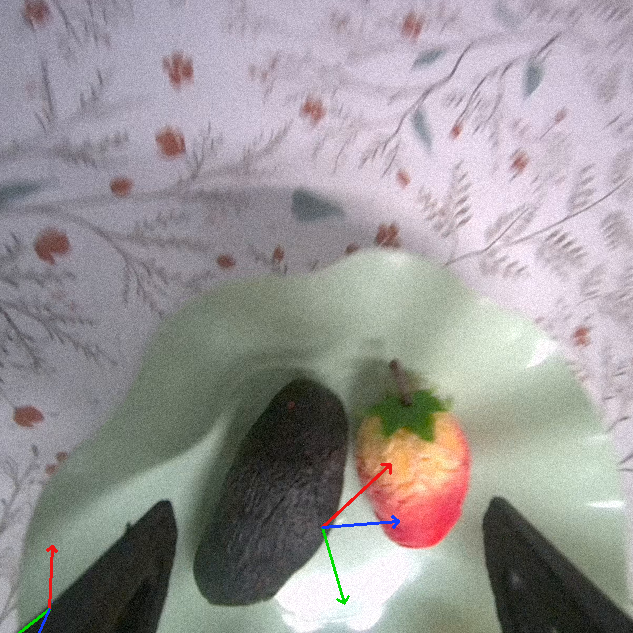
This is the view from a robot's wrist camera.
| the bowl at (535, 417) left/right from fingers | Right: 4 inches |
